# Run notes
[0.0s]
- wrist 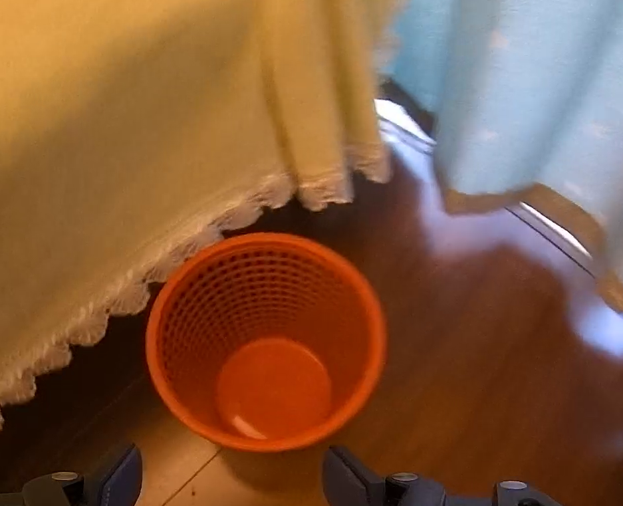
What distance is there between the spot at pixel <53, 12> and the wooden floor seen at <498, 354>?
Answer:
60.5 cm
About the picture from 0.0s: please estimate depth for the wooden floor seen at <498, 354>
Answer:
59.9 cm
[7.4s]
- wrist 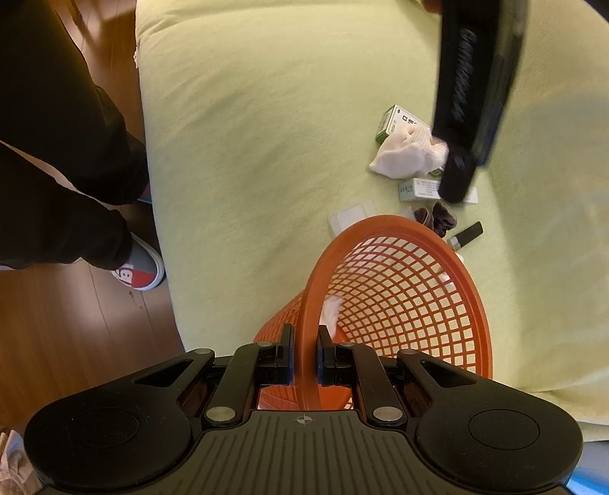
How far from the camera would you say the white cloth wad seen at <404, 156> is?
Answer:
32.4 cm
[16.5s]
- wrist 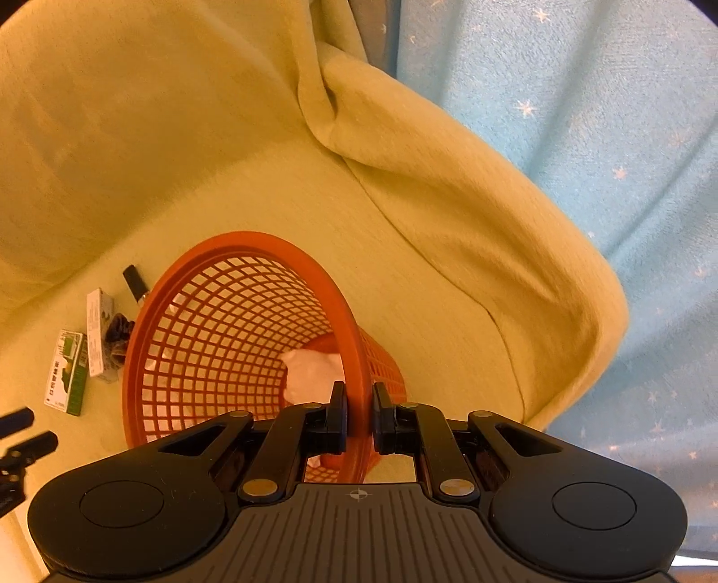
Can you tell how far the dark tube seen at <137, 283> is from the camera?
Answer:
38.0 cm
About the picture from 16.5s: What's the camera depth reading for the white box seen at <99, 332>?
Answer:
32.1 cm
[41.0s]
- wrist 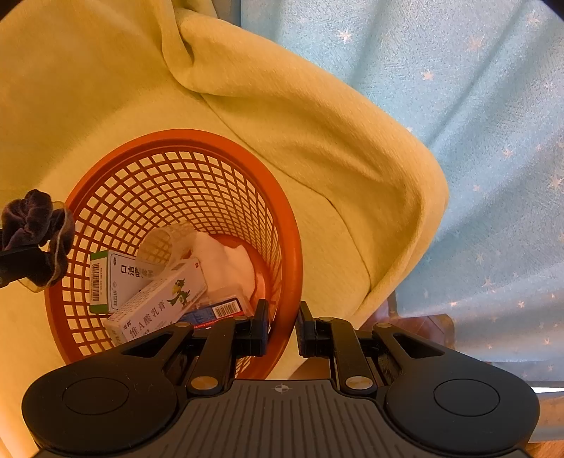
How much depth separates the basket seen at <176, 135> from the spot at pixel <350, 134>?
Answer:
11.5 cm
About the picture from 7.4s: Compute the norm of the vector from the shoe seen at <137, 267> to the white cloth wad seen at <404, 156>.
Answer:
59.6 cm
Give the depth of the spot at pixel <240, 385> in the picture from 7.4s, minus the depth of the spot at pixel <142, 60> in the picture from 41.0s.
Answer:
-28.4 cm
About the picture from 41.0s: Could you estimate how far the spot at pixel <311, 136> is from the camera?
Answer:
32.2 cm
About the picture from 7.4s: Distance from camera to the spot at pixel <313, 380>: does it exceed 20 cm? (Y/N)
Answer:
N
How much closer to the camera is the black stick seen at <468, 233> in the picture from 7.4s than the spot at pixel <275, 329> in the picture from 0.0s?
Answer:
16.9 cm
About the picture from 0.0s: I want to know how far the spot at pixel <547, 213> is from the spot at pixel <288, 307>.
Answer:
39.8 cm
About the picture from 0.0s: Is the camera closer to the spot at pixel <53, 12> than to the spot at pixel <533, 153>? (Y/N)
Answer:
Y
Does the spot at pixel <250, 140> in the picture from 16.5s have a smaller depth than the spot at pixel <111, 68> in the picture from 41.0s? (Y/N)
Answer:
N
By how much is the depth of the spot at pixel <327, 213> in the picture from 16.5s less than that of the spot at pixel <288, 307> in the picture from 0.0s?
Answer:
7.5 cm
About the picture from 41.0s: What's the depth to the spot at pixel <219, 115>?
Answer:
42.6 cm
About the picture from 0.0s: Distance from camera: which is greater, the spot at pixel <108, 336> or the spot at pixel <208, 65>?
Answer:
the spot at pixel <108, 336>
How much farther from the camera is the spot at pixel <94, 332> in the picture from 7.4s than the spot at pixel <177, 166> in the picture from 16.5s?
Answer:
19.8 cm
